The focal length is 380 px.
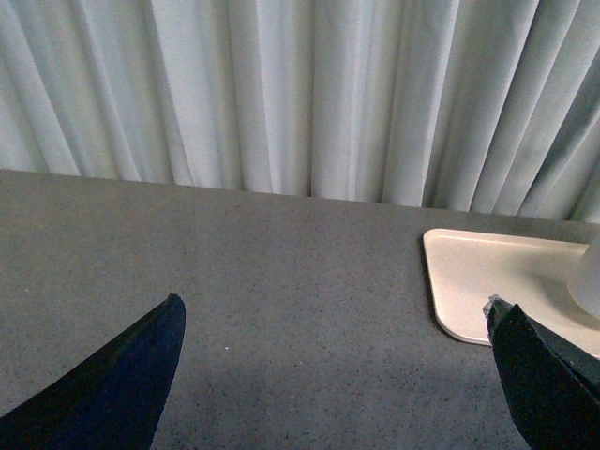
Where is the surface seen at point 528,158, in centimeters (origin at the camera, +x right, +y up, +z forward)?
(35.8, 11.2, 58.1)

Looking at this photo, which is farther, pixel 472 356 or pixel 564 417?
pixel 472 356

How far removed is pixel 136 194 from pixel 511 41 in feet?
2.120

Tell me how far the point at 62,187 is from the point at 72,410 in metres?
0.794

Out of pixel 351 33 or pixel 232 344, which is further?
pixel 351 33

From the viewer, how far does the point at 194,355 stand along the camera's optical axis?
378mm

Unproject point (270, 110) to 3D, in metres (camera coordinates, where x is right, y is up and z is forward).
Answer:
(-0.048, 0.198, 0.614)

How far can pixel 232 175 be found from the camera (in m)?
0.722

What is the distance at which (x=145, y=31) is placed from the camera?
57.4 cm

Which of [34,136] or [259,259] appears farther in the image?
[34,136]

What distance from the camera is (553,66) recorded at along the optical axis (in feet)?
1.635

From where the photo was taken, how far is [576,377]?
7.0cm

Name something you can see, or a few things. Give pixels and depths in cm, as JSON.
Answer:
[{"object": "pale curtain", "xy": [282, 94], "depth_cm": 61.8}]

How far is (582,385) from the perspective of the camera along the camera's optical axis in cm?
6.9

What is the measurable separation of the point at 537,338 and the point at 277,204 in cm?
60.5

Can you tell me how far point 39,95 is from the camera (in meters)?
0.645

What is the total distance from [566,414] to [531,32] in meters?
0.558

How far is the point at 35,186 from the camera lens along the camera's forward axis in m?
0.724
